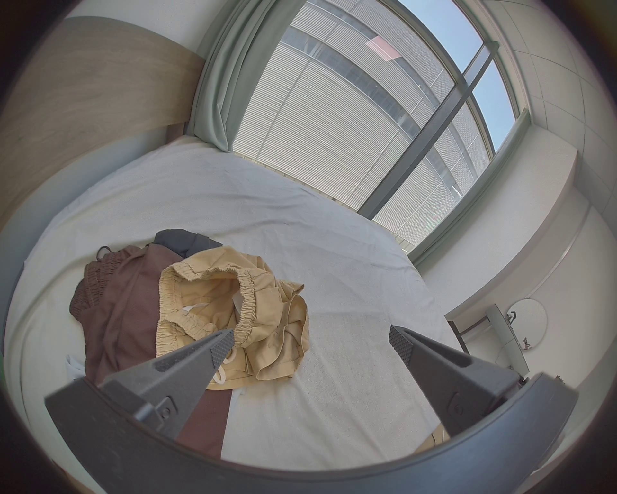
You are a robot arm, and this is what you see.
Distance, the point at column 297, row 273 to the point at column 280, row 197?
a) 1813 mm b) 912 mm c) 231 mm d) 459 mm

d) 459 mm

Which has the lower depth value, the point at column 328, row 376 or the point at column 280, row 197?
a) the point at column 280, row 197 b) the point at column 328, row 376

b) the point at column 328, row 376

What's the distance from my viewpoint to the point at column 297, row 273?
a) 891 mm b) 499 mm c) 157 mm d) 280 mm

b) 499 mm

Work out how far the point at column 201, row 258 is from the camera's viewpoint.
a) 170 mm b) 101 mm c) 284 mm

c) 284 mm

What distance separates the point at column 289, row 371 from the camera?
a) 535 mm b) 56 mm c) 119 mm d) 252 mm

d) 252 mm

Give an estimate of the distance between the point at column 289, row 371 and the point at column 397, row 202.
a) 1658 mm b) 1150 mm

a) 1658 mm

